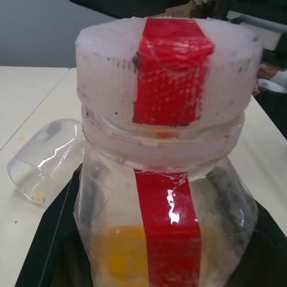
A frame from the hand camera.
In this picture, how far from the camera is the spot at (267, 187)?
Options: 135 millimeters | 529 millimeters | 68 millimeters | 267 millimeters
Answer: 267 millimeters
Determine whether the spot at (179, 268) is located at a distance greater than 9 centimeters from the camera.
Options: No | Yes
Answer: No
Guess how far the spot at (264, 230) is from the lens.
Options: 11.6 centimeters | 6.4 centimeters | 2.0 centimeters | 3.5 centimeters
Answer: 6.4 centimeters
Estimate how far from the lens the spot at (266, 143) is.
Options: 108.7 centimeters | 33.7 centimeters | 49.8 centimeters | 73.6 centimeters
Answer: 33.7 centimeters
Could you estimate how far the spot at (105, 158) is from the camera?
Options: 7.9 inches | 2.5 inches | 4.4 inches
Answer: 2.5 inches
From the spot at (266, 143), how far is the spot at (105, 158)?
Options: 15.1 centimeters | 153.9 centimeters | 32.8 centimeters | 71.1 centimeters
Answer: 32.8 centimeters
